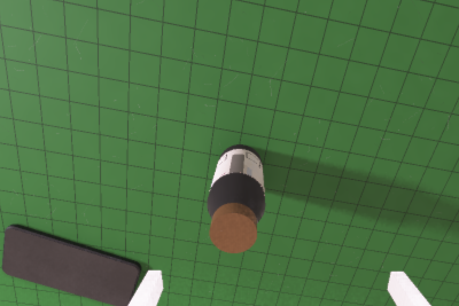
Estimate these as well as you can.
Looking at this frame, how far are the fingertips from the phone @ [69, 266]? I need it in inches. approx. 11.8 inches
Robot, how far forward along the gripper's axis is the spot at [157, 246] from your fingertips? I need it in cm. approx. 17.3 centimeters
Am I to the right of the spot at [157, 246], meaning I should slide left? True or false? true
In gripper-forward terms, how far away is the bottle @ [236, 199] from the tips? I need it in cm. approx. 6.6 centimeters
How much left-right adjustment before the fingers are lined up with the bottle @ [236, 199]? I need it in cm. 2.1 centimeters left
